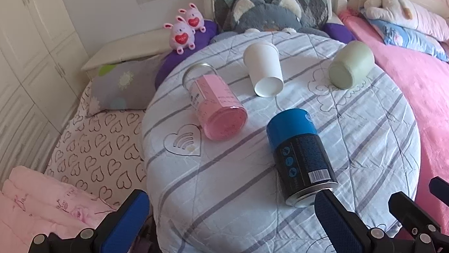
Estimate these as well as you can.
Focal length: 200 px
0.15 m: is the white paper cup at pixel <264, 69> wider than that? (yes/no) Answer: no
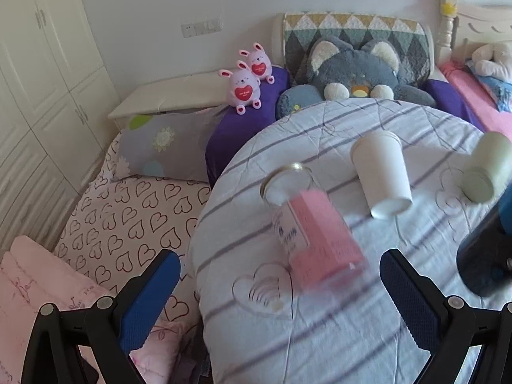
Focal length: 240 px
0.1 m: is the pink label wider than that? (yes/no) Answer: no
